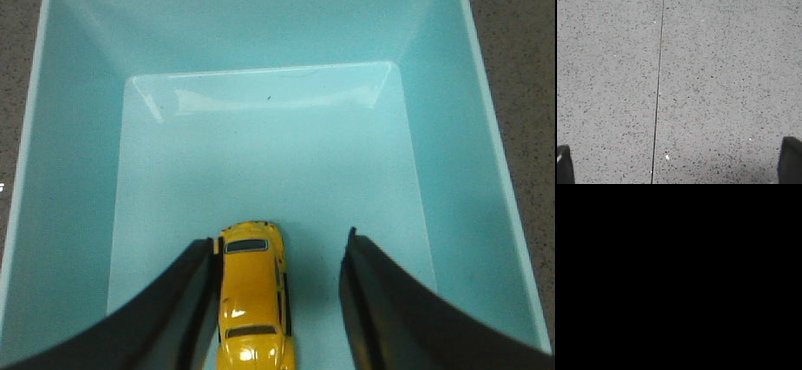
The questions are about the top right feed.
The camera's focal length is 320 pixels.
Query: For this image, is the bare grey table @ 727,58 less than 10 inches away from the camera? True or false?
Result: false
Query: For this image, is the spot at 781,173 less than 2 inches away from the camera? True or false?
Result: false
Query: For this image, is the spot at 567,96 less than 30 inches away from the camera? True or false?
Result: true
